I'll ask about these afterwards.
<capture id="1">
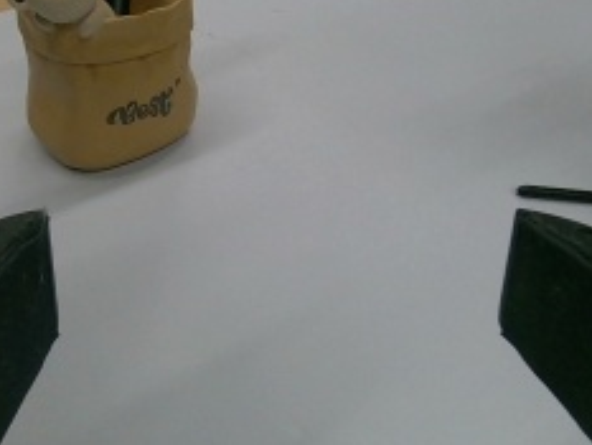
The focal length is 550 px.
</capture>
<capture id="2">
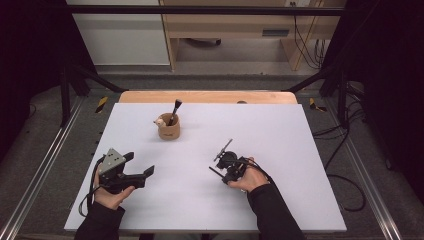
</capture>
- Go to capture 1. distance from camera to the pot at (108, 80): 23 centimeters
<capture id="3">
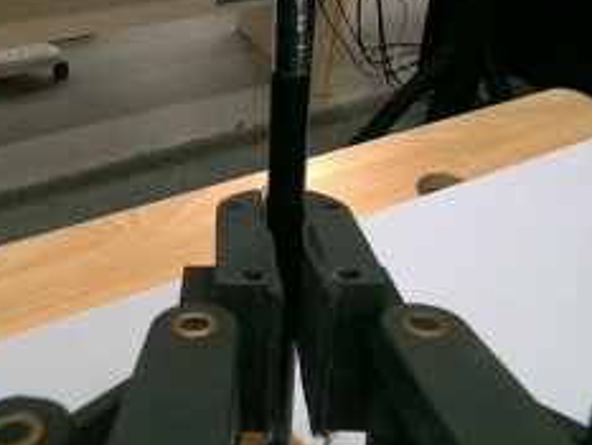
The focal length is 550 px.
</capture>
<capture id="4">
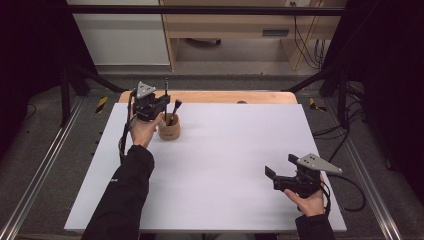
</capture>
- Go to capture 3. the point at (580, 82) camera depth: 133 centimeters
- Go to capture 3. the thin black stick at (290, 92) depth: 9 centimeters
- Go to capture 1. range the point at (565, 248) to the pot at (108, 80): 19 centimeters
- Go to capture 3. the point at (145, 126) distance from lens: 154 centimeters
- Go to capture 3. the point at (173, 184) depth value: 137 centimeters
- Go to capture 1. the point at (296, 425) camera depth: 19 centimeters
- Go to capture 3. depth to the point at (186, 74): 178 centimeters
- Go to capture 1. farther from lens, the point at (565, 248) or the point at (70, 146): the point at (70, 146)
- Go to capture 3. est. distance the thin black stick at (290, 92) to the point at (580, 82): 142 centimeters
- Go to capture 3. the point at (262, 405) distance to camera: 8 centimeters
